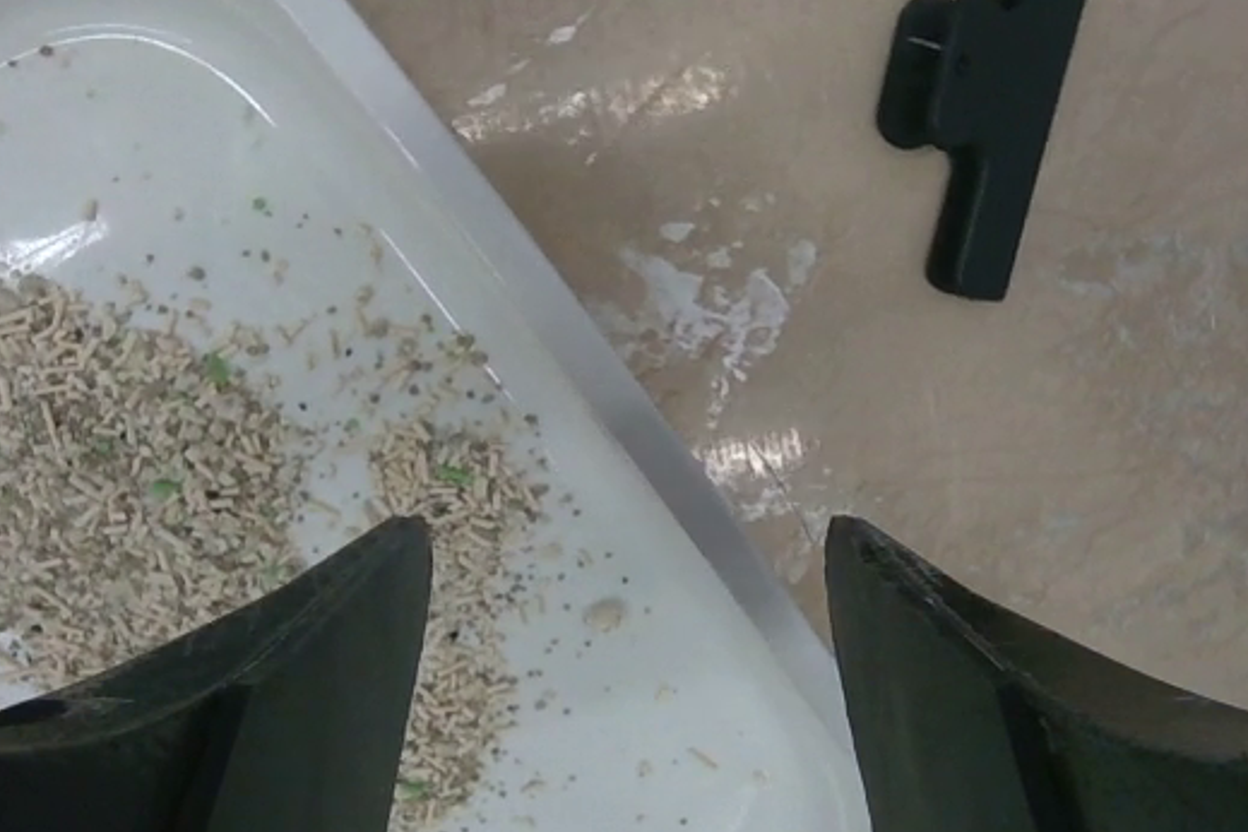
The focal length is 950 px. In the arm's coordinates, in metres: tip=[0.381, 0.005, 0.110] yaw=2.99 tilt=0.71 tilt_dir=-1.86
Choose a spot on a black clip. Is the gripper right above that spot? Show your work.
Black clip: at (999, 75)
Spot straight below the gripper: (585, 431)
Gap right in the image ≈ 0.098 m
Gap up in the image ≈ 0.087 m
Image right, in the arm's axes = (cos(yaw), sin(yaw)) = (cos(2.99), sin(2.99)) = (-0.989, 0.151)
Image up, in the arm's axes = (-sin(yaw), cos(yaw)) = (-0.151, -0.989)
Move = gap right × image right + gap up × image up = 0.098 × (-0.989, 0.151) + 0.087 × (-0.151, -0.989) = (-0.110, -0.071) m
New position = tip + move = (0.381, 0.005) + (-0.110, -0.071) = (0.271, -0.066) m
Distance to move = √((-0.110)² + (-0.071)²) = 0.131 m
Lined up (within 0.02 m)? 0.131 ≥ 0.02, so no
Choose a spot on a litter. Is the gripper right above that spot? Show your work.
Litter: at (66, 460)
Spot straight below the gripper: (585, 431)
Gap right in the image ≈ -0.124 m
Gap up in the image ≈ -0.004 m
Image right, in the arm's axes = (cos(yaw), sin(yaw)) = (cos(2.99), sin(2.99)) = (-0.989, 0.151)
Image up, in the arm's axes = (-sin(yaw), cos(yaw)) = (-0.151, -0.989)
Move = gap right × image right + gap up × image up = -0.124 × (-0.989, 0.151) + (-0.004) × (-0.151, -0.989) = (0.123, -0.015) m
New position = tip + move = (0.381, 0.005) + (0.123, -0.015) = (0.504, -0.010) m
Distance to move = √(0.123² + (-0.015)²) = 0.124 m
Lined up (within 0.02 m)? 0.124 ≥ 0.02, so no
